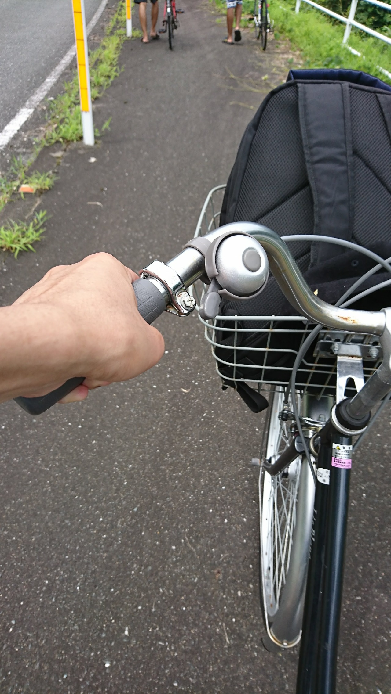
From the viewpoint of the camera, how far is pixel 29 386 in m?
0.55

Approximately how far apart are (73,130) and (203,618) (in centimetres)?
435

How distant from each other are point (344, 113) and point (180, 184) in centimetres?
303

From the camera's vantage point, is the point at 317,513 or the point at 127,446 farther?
the point at 127,446

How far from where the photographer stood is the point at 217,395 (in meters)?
2.58

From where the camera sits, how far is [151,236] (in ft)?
11.6

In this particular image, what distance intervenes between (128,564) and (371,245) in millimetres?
1551

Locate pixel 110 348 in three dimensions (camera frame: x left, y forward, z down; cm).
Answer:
(10, 58, 0)

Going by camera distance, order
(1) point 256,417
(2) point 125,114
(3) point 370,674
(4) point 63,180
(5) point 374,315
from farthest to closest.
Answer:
1. (2) point 125,114
2. (4) point 63,180
3. (1) point 256,417
4. (3) point 370,674
5. (5) point 374,315

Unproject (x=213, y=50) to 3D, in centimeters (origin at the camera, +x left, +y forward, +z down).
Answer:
(-29, 752, -475)

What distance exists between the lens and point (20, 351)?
0.51 metres

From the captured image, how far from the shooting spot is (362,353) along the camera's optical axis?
1.01m

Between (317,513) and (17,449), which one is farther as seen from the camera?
(17,449)

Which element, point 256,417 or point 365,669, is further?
point 256,417

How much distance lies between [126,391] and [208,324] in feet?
5.26

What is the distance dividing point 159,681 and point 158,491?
0.72 metres

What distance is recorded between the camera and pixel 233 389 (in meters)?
2.66

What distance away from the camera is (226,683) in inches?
64.6

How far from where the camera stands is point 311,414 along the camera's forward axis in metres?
1.34

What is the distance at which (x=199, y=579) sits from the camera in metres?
1.89

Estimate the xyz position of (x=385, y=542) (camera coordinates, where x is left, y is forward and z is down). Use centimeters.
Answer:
(-81, 201, 84)

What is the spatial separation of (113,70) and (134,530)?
20.3ft

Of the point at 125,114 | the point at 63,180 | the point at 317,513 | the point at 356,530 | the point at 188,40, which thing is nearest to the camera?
the point at 317,513
